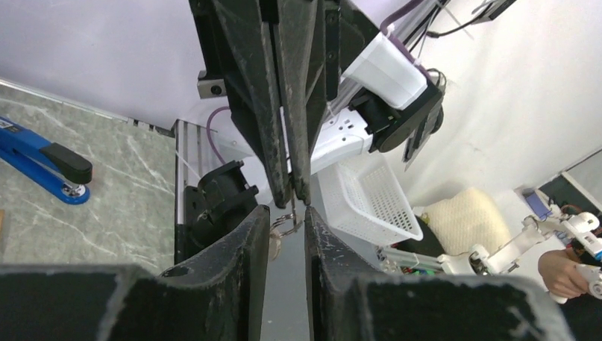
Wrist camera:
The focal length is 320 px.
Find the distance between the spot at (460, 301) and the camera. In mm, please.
The camera is 33 mm from the spot at (460, 301).
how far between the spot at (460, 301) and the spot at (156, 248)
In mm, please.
I'd say 504 mm.
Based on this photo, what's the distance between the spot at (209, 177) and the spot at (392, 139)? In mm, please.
They're about 270 mm apart.
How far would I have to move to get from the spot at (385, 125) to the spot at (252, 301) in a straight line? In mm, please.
I get 412 mm.
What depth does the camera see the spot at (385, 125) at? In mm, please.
I'd estimate 470 mm.
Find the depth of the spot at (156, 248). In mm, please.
Close to 471 mm.
